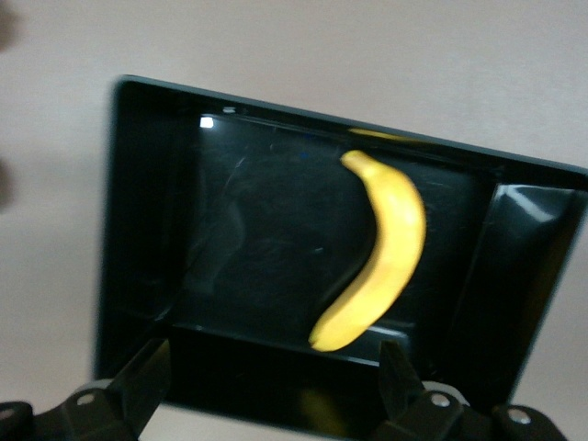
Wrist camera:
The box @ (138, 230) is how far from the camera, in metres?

0.293m

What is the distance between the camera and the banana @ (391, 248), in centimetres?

30.1cm

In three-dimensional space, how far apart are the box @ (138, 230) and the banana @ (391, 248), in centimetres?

21.2cm

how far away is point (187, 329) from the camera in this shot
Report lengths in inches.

14.7in

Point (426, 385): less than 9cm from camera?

Nope

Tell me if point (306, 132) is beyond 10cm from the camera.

Yep

